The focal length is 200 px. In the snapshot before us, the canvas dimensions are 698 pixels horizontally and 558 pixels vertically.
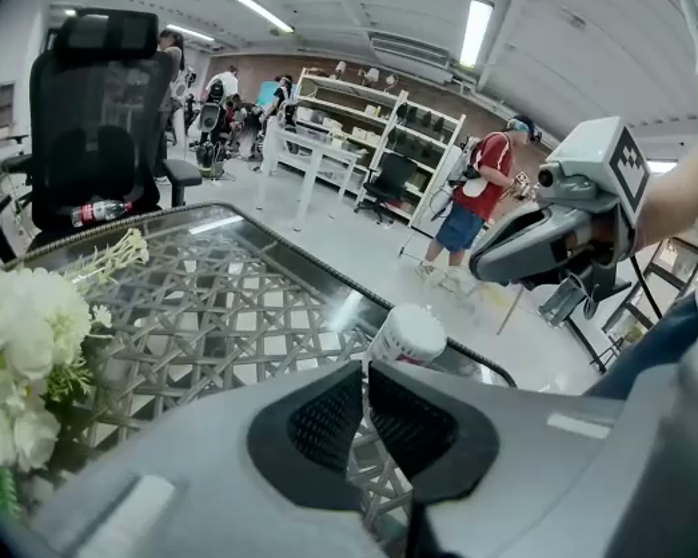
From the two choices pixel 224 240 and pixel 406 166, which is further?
pixel 406 166

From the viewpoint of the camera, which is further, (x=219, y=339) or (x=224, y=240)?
(x=224, y=240)

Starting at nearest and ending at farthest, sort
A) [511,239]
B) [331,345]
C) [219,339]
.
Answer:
[511,239], [219,339], [331,345]

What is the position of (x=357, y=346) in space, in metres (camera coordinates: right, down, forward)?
(0.009, 0.081, 0.234)

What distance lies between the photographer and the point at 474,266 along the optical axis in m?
0.14

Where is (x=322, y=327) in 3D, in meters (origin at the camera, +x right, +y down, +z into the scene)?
(-0.032, 0.059, 0.239)

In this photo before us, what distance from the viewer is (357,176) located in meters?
3.23

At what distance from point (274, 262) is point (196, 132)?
5.36m

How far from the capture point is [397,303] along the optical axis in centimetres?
145.0

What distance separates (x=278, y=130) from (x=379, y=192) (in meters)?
1.59

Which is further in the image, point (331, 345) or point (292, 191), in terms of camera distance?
point (292, 191)

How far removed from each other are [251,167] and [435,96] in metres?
3.44

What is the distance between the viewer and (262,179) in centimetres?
169.1

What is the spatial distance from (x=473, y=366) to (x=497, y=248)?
8.13 inches

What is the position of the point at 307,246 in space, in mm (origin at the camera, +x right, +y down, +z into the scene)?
(-348, -271, 1649)

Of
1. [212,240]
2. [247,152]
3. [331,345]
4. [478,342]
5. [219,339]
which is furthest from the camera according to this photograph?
[247,152]

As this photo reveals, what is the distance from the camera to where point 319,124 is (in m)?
2.95

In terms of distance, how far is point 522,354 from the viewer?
142.4 cm

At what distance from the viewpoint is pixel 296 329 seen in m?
0.23

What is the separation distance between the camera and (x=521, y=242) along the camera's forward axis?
114mm

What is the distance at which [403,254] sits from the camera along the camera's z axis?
7.308ft

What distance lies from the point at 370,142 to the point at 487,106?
6.993ft

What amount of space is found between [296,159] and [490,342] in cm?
230.7
